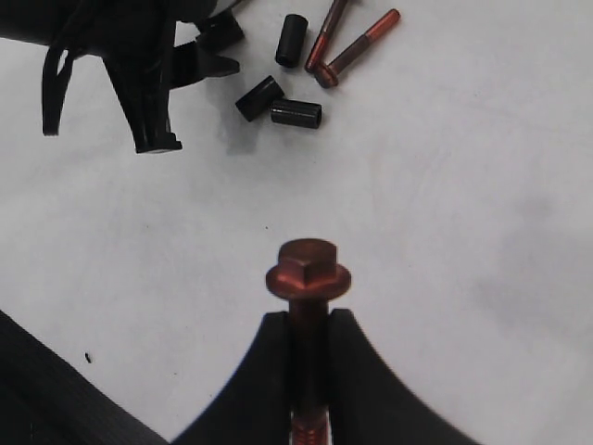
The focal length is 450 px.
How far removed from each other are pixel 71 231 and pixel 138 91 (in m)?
0.153

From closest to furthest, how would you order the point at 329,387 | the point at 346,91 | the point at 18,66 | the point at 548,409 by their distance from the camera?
the point at 329,387
the point at 548,409
the point at 346,91
the point at 18,66

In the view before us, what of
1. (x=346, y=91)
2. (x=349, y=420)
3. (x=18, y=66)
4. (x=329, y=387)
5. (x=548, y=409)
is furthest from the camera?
(x=18, y=66)

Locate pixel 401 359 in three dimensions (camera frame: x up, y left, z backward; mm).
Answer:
(-101, -65, -292)

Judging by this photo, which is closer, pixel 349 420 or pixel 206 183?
pixel 349 420

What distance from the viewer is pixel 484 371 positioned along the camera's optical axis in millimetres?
280

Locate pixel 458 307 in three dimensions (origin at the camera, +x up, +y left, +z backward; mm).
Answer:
(-67, -100, -289)

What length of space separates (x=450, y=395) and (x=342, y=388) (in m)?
0.235

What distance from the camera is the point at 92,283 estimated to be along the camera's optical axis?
35.1cm

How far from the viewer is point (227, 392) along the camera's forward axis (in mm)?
80

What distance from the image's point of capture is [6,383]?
35.3 cm

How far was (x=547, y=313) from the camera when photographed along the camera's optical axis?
27.7 centimetres

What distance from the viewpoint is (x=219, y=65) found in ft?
1.031

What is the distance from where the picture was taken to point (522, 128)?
11.74 inches

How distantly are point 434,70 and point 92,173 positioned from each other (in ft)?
0.903

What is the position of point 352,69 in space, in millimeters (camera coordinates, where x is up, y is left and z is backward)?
(96, -38, -332)

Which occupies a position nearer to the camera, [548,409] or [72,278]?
[548,409]

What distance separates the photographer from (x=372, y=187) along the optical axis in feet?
1.031

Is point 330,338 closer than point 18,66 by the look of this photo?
Yes

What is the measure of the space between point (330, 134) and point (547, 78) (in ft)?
0.482

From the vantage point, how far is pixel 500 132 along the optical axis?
30.1 centimetres

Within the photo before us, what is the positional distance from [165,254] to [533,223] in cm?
25.6

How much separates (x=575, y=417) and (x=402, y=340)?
0.346ft
